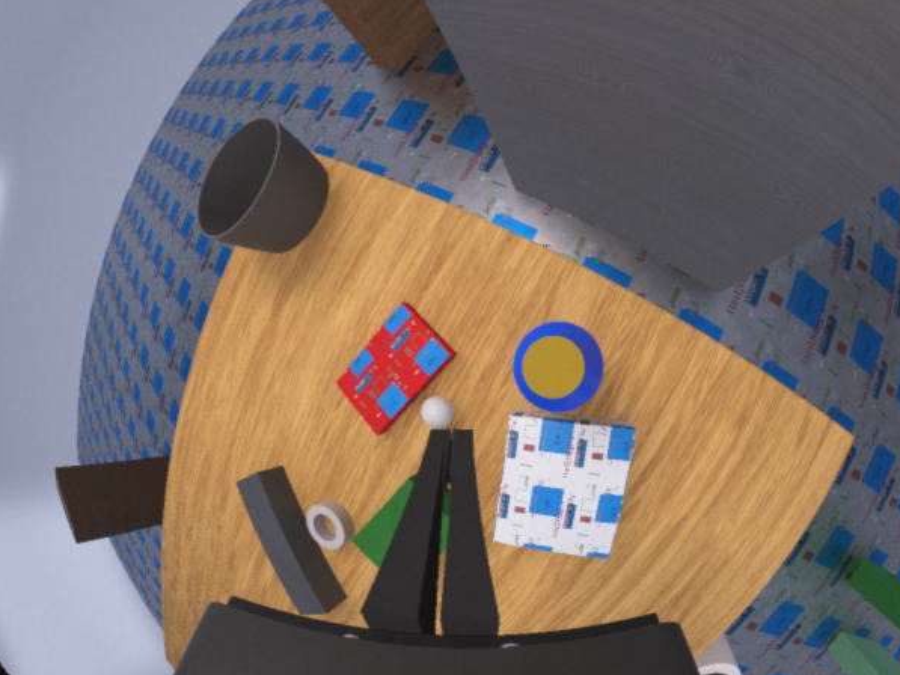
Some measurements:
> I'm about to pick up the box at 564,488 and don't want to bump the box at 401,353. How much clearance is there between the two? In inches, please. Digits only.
3
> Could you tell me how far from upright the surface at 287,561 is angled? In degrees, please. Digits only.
89
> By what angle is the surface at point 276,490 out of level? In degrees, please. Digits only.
90
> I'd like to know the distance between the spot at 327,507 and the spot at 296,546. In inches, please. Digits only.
3
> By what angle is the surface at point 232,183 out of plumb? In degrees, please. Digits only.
4
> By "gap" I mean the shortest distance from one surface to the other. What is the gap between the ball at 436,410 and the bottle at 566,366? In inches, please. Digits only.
3
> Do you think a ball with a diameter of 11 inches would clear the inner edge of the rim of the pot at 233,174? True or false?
false
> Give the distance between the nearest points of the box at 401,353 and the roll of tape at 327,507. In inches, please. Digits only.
4
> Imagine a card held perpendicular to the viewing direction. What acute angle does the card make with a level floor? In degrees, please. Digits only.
21
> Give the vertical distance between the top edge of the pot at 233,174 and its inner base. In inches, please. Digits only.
4
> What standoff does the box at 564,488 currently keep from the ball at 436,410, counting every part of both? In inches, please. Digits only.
2
